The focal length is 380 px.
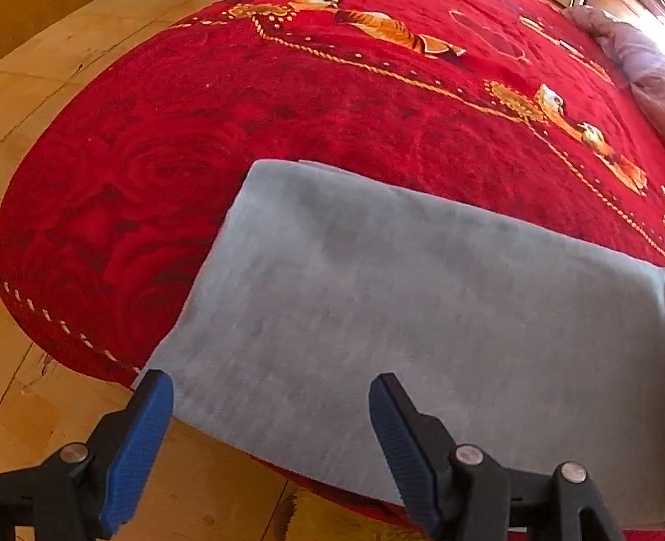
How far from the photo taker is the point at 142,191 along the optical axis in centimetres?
17.6

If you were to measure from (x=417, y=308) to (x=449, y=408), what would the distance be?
49 millimetres

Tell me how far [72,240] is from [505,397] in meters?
0.227

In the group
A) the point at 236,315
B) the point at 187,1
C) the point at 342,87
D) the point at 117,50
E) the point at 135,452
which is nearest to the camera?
the point at 135,452

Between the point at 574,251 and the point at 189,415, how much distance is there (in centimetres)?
24.4

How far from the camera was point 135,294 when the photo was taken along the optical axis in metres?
0.149

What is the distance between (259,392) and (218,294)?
0.146ft

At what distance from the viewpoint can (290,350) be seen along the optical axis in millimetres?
151

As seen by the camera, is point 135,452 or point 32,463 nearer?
point 135,452

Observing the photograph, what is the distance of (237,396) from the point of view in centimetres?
13.7

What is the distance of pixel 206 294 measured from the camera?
152mm

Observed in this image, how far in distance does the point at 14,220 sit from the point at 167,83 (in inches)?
5.66

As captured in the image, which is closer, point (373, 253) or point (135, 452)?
point (135, 452)

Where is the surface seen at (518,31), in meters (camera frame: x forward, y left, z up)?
(0.607, -0.409, 0.485)

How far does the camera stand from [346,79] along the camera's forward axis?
27.1cm

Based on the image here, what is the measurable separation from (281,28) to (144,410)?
0.348 m

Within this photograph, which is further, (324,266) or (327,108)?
(327,108)

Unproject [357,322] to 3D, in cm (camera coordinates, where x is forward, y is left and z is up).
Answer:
(16.5, -1.1, -2.3)

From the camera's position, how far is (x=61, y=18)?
1.047 meters

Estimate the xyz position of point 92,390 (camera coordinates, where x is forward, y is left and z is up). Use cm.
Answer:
(50.5, 38.2, -19.8)

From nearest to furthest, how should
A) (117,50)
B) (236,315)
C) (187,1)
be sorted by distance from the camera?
(236,315), (117,50), (187,1)

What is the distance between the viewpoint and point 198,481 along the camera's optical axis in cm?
49.1

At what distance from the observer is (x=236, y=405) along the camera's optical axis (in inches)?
5.31
